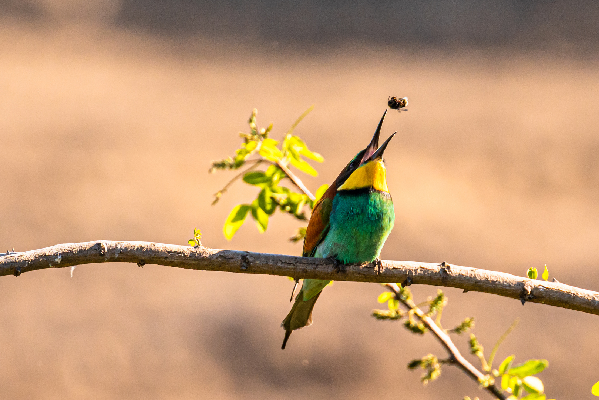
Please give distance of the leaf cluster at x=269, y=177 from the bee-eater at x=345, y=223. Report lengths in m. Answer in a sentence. They're about 0.095 metres apart.
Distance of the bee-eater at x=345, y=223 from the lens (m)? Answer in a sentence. It's about 0.811 metres away.
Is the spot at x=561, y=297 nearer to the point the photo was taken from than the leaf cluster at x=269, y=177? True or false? True
